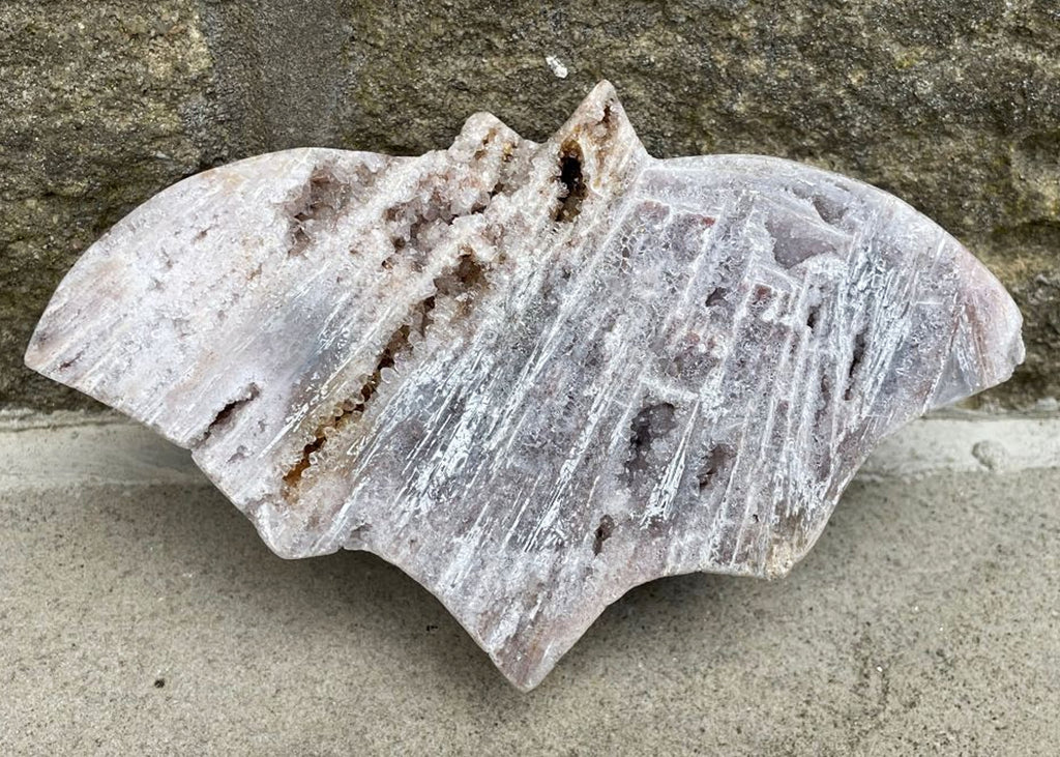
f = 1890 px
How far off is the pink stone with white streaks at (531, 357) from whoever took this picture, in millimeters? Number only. 286
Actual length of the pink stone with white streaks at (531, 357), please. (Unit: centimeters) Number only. 14.8
